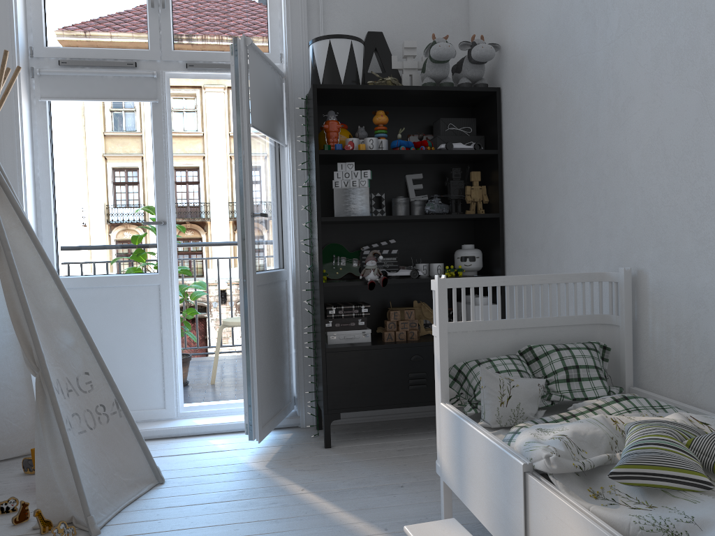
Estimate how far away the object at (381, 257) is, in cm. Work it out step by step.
Opposite edges: (360, 257), (397, 257)
Physical size ≈ 19.4 cm
Size in the image = 397 - 360 = 37 px
Focal length ≈ 620 px
Distance = focal length * physical size / size in the image = 620 * 19.4 / 37 = 325.1 cm
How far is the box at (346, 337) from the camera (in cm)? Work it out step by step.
Opposite edges: (327, 337), (370, 336)
Physical size ≈ 21.6 cm
Size in the image = sqrt((370 - 327)^2 + (337 - 336)^2) = 43 px
Distance = focal length * physical size / size in the image = 620 * 21.6 / 43 = 311.4 cm
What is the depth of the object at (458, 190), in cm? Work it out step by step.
Opposite edges: (459, 167), (451, 213)
Physical size ≈ 23.5 cm
Size in the image = sqrt((459 - 451)^2 + (213 - 167)^2) = 47 px
Distance = focal length * physical size / size in the image = 620 * 23.5 / 47 = 310.0 cm
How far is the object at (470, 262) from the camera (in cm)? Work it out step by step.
Opposite edges: (468, 244), (468, 276)
Physical size ≈ 16.3 cm
Size in the image = 276 - 244 = 32 px
Distance = focal length * physical size / size in the image = 620 * 16.3 / 32 = 315.8 cm
